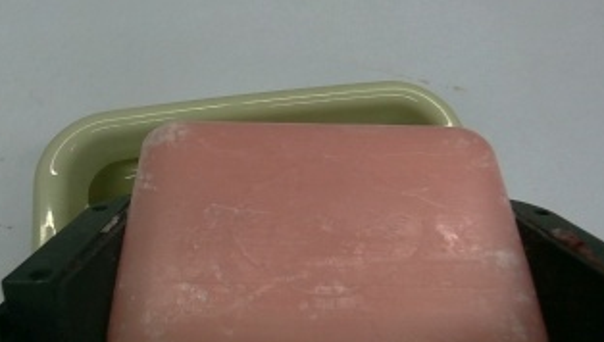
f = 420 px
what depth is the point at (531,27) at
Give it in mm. roughly 197 millimetres
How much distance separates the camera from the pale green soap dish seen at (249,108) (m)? roughly 0.122 metres
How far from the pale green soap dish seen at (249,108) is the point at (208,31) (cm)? roughly 6.8 centimetres
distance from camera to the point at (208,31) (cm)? roughly 17.2 centimetres
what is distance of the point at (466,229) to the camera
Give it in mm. roughly 77 millimetres
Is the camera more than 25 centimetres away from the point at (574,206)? no
